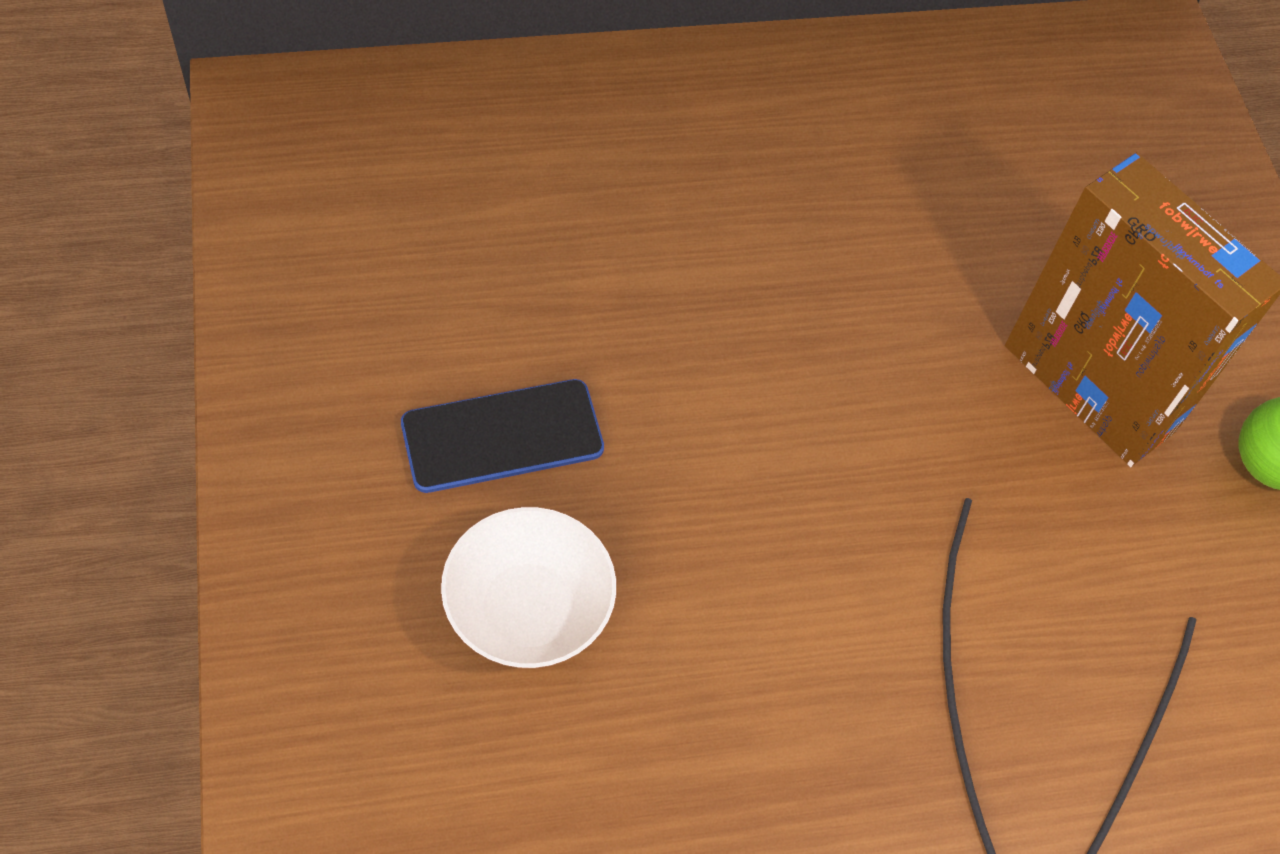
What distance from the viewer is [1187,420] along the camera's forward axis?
130.6cm

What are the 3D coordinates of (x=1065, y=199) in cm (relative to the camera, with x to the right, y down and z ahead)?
(40.0, -21.4, 142.1)

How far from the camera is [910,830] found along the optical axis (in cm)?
110.9

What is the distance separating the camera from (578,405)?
1.261 meters

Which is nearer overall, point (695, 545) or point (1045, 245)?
point (695, 545)

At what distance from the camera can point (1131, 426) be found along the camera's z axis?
1247 mm

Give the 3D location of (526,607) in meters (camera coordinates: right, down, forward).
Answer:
(-0.088, 0.140, 1.171)

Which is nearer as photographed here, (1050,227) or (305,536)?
(305,536)

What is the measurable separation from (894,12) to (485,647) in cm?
79.8

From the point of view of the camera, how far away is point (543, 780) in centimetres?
110.8

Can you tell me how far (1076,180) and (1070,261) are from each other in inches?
10.43

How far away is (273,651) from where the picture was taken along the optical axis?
3.751ft

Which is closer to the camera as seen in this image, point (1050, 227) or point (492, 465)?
point (492, 465)

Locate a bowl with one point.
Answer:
(528,587)

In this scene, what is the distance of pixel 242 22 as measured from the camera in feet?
4.604

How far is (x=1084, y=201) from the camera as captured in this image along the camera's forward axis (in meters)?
1.150

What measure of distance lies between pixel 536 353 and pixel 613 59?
349 millimetres

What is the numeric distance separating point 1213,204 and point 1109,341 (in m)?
0.308
